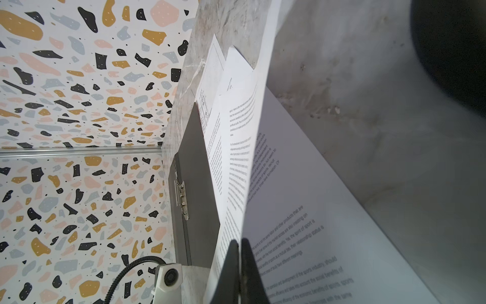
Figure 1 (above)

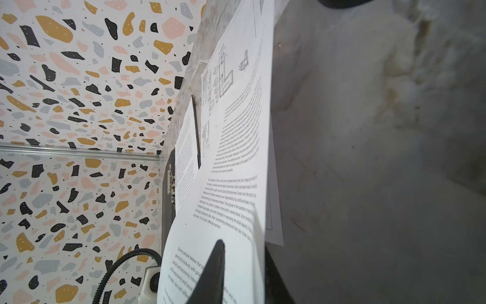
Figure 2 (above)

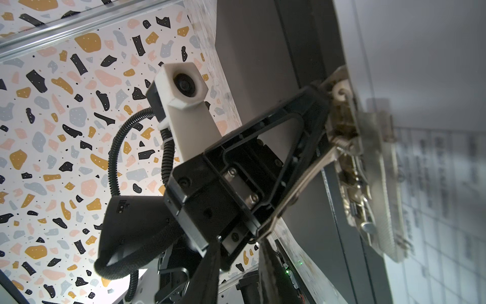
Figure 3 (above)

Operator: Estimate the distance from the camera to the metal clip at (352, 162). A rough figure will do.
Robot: 9cm.
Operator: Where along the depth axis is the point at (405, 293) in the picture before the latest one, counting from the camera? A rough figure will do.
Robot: 8cm.
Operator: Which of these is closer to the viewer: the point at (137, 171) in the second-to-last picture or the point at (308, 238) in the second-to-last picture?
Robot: The point at (308, 238) in the second-to-last picture.
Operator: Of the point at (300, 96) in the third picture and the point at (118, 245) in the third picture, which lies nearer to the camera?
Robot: The point at (300, 96) in the third picture.
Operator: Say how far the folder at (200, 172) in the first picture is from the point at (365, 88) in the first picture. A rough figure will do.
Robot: 32cm.
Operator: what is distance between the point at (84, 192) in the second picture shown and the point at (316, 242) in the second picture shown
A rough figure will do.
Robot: 104cm.
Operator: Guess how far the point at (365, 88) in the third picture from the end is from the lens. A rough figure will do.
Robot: 10cm.
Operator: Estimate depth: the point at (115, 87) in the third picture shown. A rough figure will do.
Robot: 55cm.
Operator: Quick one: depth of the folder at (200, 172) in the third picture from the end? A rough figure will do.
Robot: 36cm.
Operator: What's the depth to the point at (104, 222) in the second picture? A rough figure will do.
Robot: 78cm.
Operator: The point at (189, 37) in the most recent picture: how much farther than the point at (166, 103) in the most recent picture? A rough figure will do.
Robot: 43cm.
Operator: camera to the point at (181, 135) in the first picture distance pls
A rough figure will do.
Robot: 51cm.
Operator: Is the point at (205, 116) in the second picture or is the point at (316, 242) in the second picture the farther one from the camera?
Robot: The point at (205, 116) in the second picture.
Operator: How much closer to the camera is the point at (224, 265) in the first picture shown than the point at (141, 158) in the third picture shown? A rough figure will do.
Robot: 54cm.
